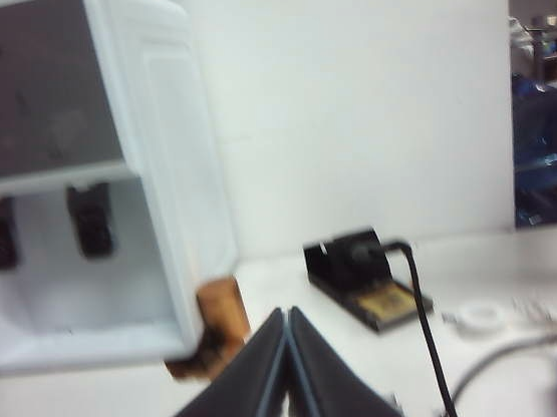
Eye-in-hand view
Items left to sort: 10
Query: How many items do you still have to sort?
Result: I still have 10 items to sort.
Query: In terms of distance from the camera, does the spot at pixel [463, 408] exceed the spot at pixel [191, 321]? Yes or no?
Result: No.
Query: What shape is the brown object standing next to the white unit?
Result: Its upper part looks roughly cylindrical.
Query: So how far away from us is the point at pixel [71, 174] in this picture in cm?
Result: 41.6 centimeters.
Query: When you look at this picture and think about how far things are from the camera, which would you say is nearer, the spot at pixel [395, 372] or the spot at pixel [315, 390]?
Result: The spot at pixel [315, 390].
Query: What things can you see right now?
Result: White unit, black box, black cable, brown object, dark blue item
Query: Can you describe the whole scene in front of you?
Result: I see a white surface with a large white appliance-like unit with a grey panel on the left and a plain white wall behind. An open black box sits on the surface with a black cable near it, and a brown object stands beside the white unit. Dark gripper parts show at the bottom, and something dark blue is at the right edge.
